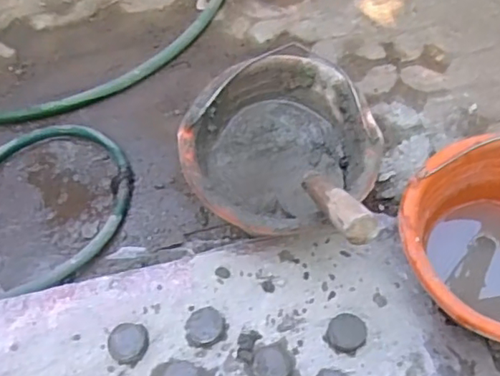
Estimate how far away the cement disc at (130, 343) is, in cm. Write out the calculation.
Edge pixels: (128, 323), (128, 364)
Physical size: about 4.8 cm
Size in the image = 364 - 323 = 41 px
Focal length: about 570 px
Depth = focal length * physical size / size in the image = 570 * 4.8 / 41 = 66.7 cm
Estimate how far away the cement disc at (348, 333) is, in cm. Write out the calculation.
Edge pixels: (324, 335), (366, 335)
Physical size: about 5.0 cm
Size in the image = 366 - 324 = 42 px
Depth = focal length * physical size / size in the image = 570 * 5.0 / 42 = 67.9 cm
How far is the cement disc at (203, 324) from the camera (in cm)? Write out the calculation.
Edge pixels: (184, 326), (226, 326)
Physical size: about 4.9 cm
Size in the image = 226 - 184 = 42 px
Depth = focal length * physical size / size in the image = 570 * 4.9 / 42 = 66.5 cm
